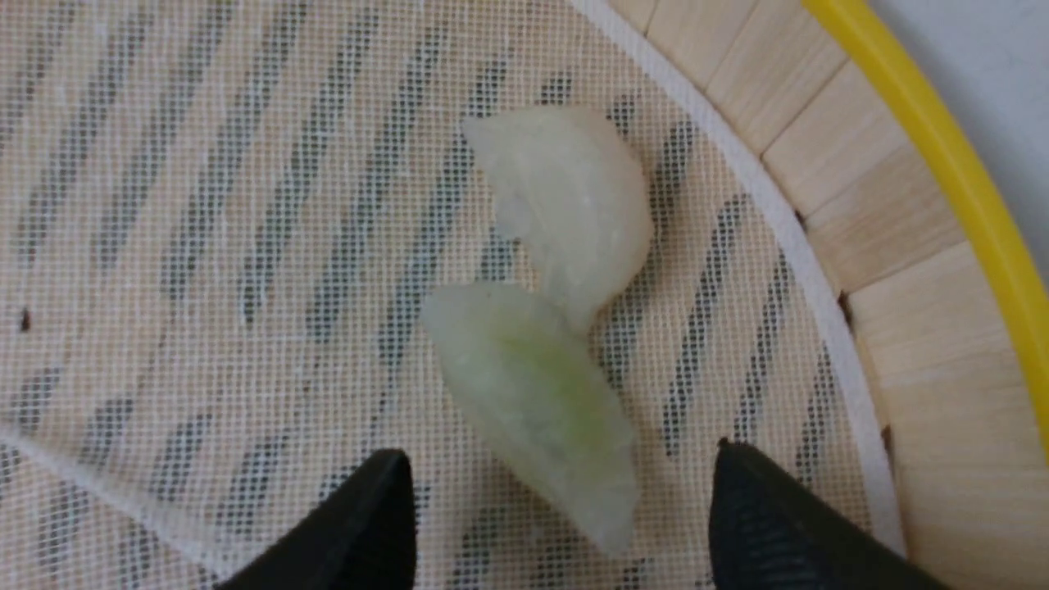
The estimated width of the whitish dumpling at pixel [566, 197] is 0.029 metres.
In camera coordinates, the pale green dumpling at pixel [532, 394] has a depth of 0.135 metres.
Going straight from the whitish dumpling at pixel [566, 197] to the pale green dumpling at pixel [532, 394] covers 0.038 metres.
